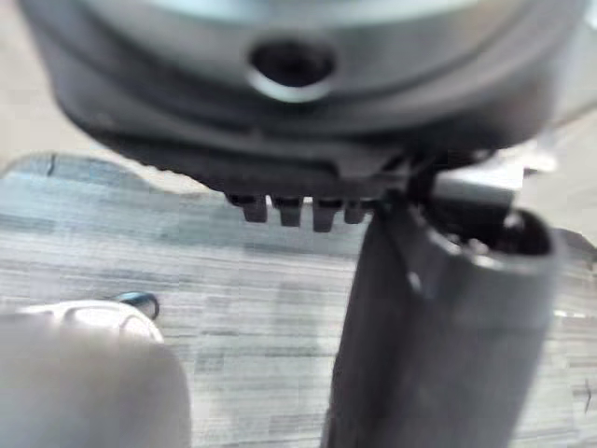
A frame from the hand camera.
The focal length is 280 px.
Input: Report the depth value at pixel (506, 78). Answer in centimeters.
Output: 4.6 centimeters
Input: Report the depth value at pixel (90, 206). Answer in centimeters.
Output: 58.2 centimeters
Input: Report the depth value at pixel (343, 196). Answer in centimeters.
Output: 7.4 centimeters
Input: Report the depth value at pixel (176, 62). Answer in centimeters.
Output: 4.6 centimeters
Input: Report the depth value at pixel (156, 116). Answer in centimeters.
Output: 5.4 centimeters
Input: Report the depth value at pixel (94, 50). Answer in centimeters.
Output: 4.6 centimeters
